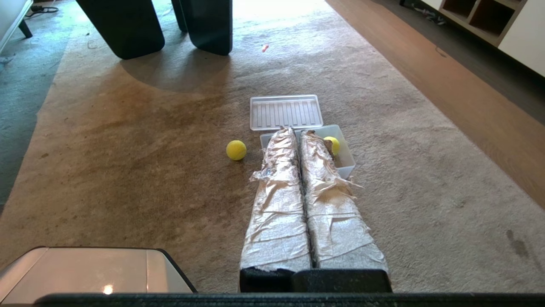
* **depth at the surface at 283,108:** 108 centimetres
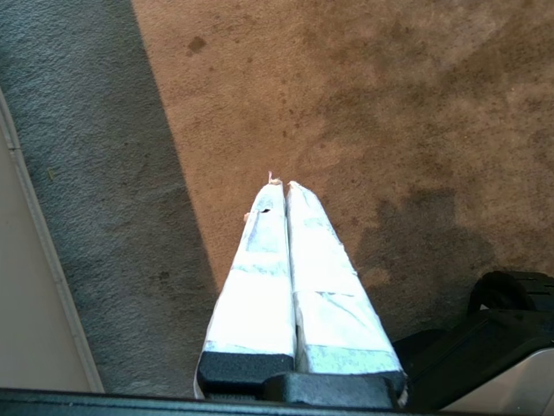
* **depth at the surface at 82,78:** 50 centimetres
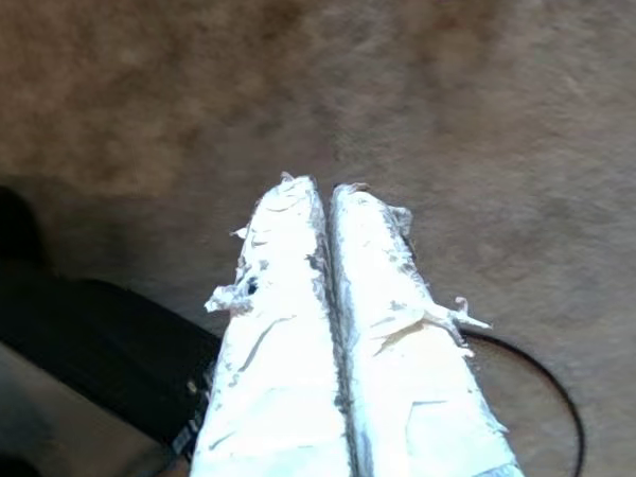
* **depth at the surface at 280,58:** 54 centimetres
